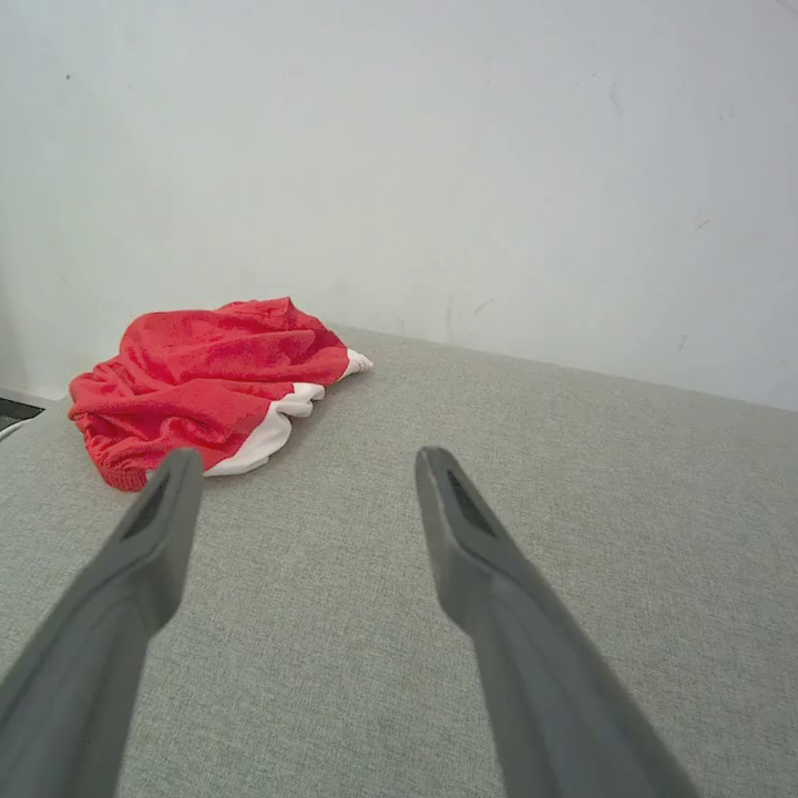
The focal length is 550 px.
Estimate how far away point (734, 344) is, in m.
0.60
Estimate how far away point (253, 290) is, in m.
0.76
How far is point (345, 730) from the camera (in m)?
0.22
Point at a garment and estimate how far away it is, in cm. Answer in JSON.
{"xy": [156, 402], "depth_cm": 32.9}
